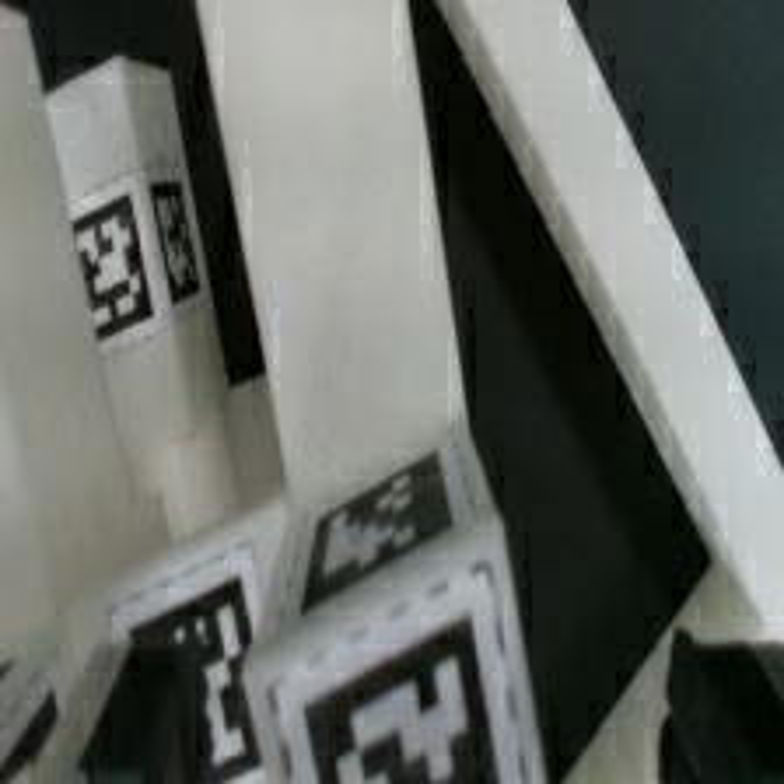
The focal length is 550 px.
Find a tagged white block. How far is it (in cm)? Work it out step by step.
Location: (414, 673)
Endpoints: (251, 696), (520, 649)
Size in the image = sqrt((520 - 251)**2 + (696 - 649)**2) = 273 px
True size ~ 3.1 cm
Depth = focal length * true size / size in the image = 550 * 3.1 / 273 = 6.2 cm
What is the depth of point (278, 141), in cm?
8.4
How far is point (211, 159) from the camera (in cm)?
18.3
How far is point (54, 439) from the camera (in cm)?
10.0
